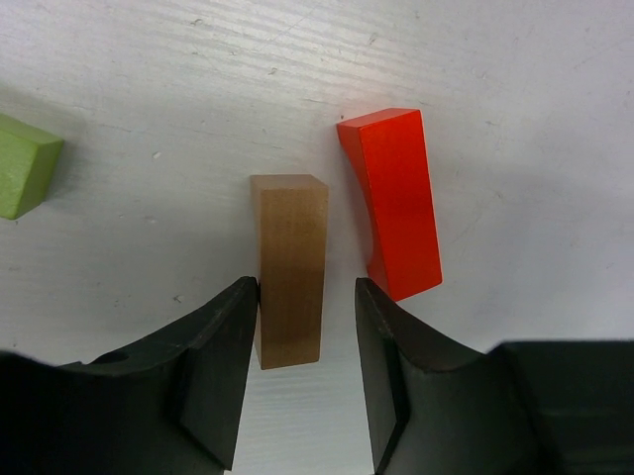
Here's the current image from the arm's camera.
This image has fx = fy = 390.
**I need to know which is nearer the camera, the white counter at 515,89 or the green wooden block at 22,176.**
The green wooden block

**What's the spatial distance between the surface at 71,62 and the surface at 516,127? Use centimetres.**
18.6 cm

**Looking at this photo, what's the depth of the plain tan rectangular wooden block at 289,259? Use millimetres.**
142 mm

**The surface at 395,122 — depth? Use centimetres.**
14.2 cm

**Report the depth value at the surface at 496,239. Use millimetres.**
222 mm

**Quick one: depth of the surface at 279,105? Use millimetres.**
150 mm

